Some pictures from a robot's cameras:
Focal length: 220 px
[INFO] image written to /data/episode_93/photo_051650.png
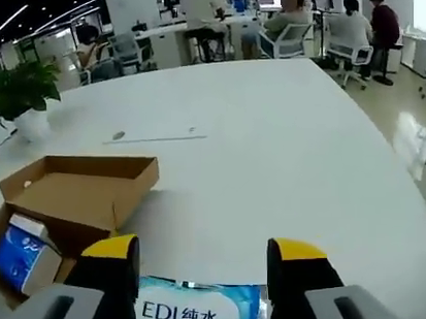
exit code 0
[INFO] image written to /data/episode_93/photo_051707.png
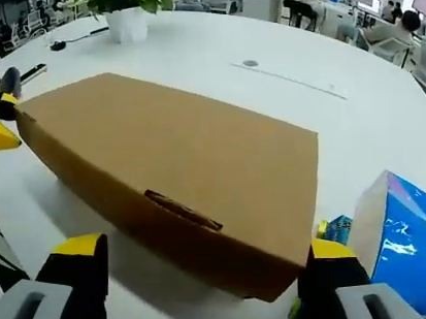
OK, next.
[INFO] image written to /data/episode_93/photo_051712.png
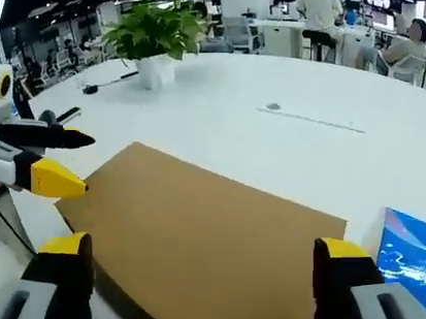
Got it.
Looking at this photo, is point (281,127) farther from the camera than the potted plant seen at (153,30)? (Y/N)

N

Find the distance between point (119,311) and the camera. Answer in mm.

199

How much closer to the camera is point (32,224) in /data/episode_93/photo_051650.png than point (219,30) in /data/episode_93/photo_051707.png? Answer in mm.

453

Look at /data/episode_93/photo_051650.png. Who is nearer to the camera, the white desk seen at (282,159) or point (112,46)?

white desk seen at (282,159)

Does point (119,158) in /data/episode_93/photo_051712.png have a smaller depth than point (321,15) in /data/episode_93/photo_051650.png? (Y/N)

Y

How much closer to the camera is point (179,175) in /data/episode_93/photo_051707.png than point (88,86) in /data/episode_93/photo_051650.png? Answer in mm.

933

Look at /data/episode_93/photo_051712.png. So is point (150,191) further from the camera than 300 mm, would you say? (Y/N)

N

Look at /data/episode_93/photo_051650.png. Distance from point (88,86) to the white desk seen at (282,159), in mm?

1149

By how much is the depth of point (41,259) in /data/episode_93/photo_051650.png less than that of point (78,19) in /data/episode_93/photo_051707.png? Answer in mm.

1008

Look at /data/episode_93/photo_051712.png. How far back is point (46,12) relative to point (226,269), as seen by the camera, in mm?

3220

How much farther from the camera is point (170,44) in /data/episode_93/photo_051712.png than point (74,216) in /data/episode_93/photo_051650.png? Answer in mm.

398

